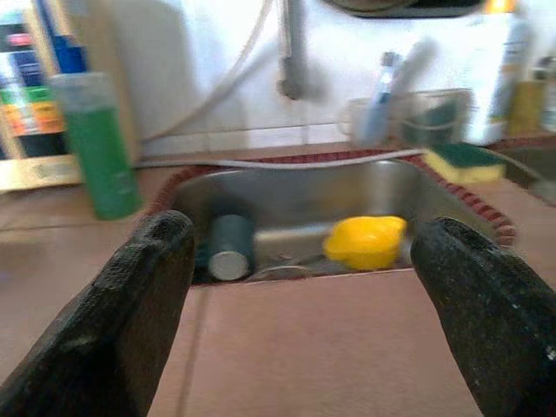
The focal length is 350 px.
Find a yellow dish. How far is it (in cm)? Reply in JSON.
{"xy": [366, 242], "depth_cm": 55.3}
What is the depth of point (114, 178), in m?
0.418
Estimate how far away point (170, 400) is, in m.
0.213
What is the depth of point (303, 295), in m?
0.290
